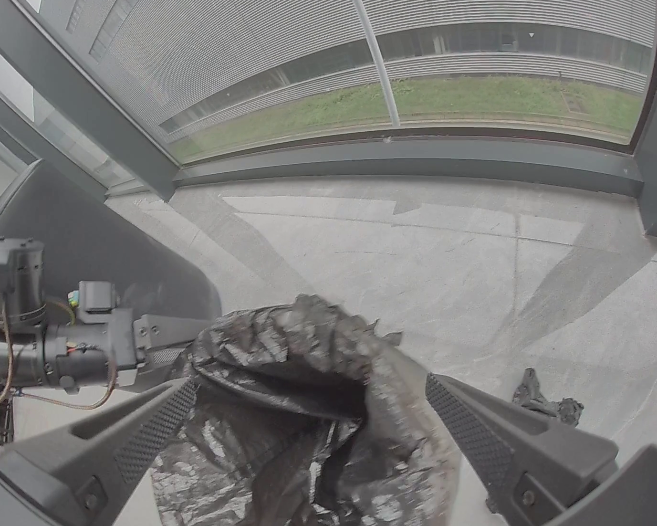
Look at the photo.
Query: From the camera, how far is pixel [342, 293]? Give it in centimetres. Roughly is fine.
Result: Roughly 40 cm
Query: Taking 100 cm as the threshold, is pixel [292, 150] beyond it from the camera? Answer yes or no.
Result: No
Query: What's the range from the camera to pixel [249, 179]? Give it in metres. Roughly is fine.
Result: Roughly 0.66 m
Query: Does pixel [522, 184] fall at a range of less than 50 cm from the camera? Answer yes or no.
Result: Yes
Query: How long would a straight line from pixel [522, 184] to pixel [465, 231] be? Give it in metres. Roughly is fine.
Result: Roughly 0.14 m
